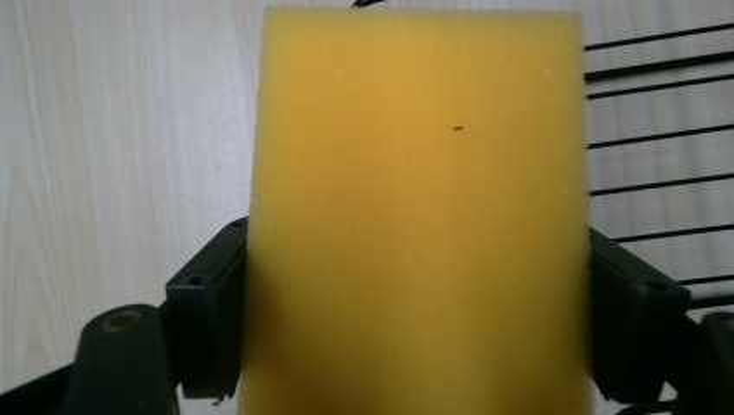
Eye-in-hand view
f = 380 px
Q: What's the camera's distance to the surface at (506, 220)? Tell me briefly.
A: Approximately 7.7cm.
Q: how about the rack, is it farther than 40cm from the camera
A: no
